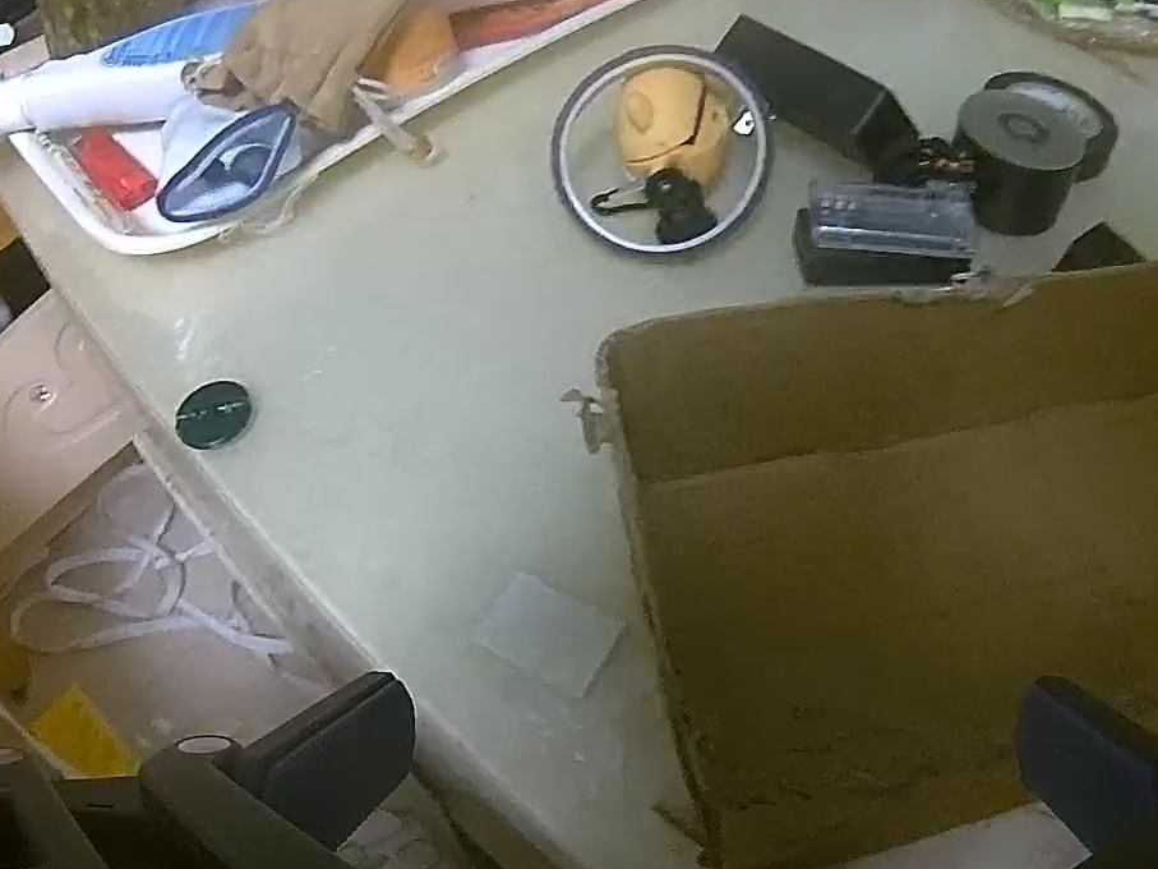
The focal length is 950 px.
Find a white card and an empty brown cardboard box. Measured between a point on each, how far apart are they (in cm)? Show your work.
White card: pixel (550, 634), depth: about 27.9 cm
Empty brown cardboard box: pixel (995, 536), depth: about 30.2 cm
Difference across the image: about 14.4 cm
Depth difference = 30.2 - 27.9 = 2.3 cm
Distance = sqrt(difference across the image^2 + depth difference^2) = sqrt(14.4^2 + 2.3^2) = 14.6 cm
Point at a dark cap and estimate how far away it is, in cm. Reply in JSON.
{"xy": [212, 417], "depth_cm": 31.2}
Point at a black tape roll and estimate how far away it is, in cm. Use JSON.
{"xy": [1023, 152], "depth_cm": 37.5}
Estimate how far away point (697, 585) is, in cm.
28.5
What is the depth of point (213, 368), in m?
0.333
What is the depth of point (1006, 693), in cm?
27.3
